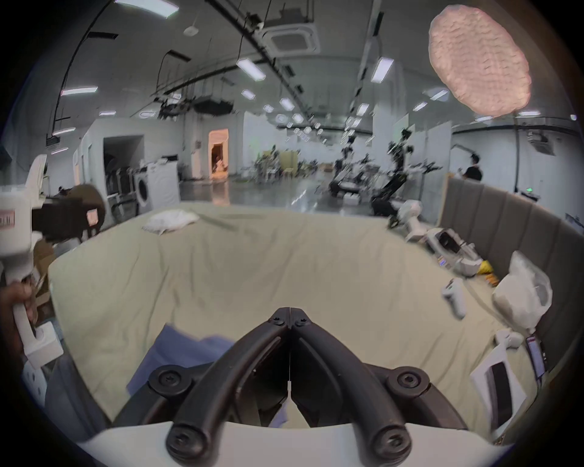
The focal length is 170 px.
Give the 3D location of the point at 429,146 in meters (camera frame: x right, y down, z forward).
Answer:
(2.508, -1.602, 2.225)

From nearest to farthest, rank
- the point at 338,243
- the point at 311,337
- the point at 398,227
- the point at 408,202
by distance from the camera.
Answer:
the point at 311,337
the point at 338,243
the point at 408,202
the point at 398,227

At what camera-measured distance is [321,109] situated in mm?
5852

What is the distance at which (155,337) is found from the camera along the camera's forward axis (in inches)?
8.49

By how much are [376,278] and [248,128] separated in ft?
24.692

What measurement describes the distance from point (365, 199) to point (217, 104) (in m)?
6.327

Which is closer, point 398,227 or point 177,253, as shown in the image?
point 177,253

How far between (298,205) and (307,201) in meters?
0.357

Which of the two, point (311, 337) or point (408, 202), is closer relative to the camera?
point (311, 337)

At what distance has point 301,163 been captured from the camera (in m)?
6.614

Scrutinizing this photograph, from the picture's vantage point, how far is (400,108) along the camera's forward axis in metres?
4.035

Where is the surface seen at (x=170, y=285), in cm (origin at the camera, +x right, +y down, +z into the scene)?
(-30.9, 13.2, 35.7)

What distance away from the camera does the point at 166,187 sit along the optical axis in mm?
2160

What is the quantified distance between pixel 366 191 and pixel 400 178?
1943 mm

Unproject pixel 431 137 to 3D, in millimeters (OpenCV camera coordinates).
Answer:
(2502, -1736, 2110)

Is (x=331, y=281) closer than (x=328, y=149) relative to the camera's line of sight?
Yes

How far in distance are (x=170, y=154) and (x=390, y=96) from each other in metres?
8.631

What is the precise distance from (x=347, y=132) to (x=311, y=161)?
1.953m

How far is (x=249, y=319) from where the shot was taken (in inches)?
11.95

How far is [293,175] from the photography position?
6.723m

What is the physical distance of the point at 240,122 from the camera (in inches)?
236.69

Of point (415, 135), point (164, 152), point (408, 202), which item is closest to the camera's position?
point (408, 202)

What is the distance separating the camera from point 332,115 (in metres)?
5.857
